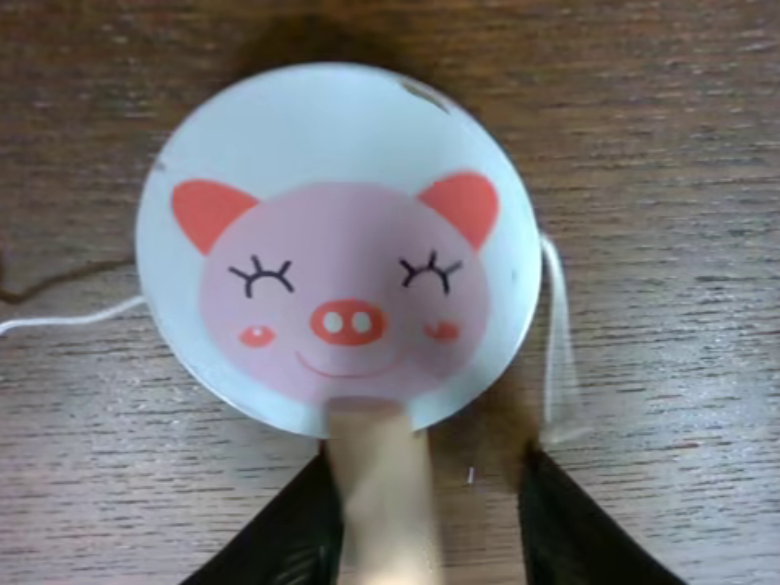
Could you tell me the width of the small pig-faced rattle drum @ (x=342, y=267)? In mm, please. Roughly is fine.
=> around 54 mm
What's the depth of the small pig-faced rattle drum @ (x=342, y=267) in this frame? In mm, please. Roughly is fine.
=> around 71 mm
